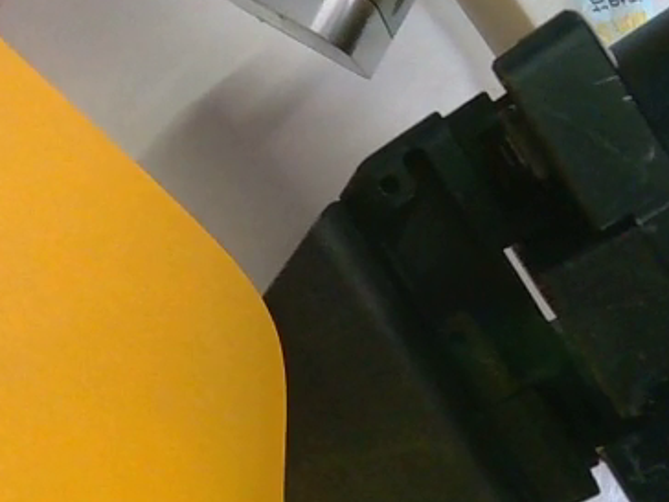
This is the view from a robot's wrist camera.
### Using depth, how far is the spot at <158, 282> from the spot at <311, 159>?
61 mm

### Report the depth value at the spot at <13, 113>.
150 mm

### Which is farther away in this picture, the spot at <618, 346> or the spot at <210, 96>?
the spot at <210, 96>

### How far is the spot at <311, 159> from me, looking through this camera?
197 mm

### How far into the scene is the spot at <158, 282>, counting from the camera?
155 mm

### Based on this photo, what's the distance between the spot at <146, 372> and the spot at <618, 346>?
96 mm

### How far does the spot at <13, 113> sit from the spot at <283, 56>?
79 mm

